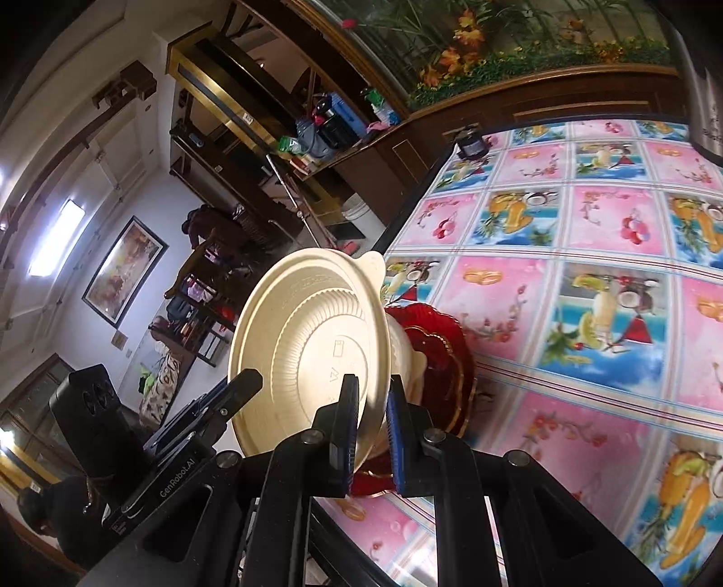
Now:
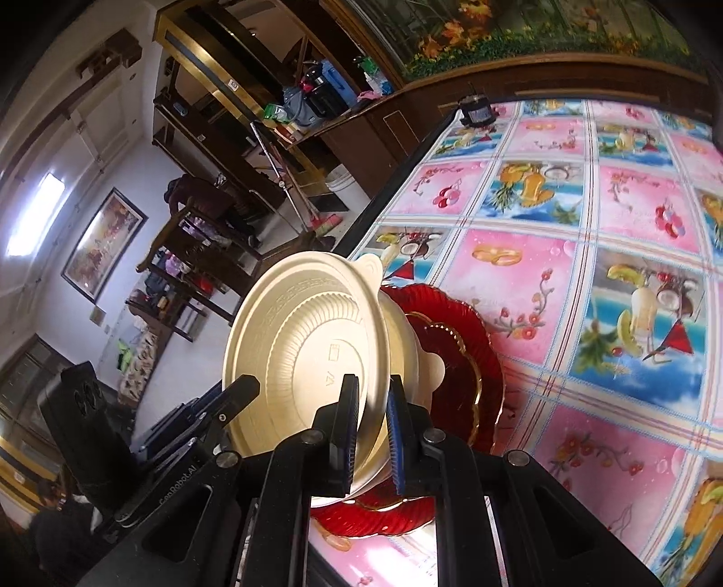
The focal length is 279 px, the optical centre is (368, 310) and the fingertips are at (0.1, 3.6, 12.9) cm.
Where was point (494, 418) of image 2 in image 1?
[471, 402]
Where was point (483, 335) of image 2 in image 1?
[469, 341]
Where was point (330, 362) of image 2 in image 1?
[334, 358]
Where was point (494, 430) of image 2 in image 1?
[471, 411]
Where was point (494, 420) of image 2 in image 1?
[471, 403]
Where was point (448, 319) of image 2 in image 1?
[441, 330]
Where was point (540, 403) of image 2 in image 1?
[513, 391]
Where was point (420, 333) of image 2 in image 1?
[416, 342]
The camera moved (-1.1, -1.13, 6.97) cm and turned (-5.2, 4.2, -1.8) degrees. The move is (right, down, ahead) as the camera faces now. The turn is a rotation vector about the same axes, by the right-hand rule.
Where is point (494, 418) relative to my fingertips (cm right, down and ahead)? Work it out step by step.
In image 1: (471, 402)
Lens distortion: too large to triangulate
Estimated depth ≈ 14.3 cm
Right of the camera ≈ 7.4 cm
Down from the camera ≈ 6.3 cm
Offset = (right, down, depth) − fingertips = (7.4, 6.3, 14.3) − (0.1, 3.6, 12.9) = (7.3, 2.7, 1.4) cm
Would closing now pinch that exact spot? no
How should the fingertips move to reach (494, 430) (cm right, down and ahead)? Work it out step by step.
In image 1: (471, 411)
Lens distortion: too large to triangulate
Estimated depth ≈ 13.8 cm
Right of the camera ≈ 7.2 cm
Down from the camera ≈ 6.9 cm
Offset = (right, down, depth) − fingertips = (7.2, 6.9, 13.8) − (0.1, 3.6, 12.9) = (7.1, 3.3, 0.9) cm
Would closing now pinch that exact spot? no
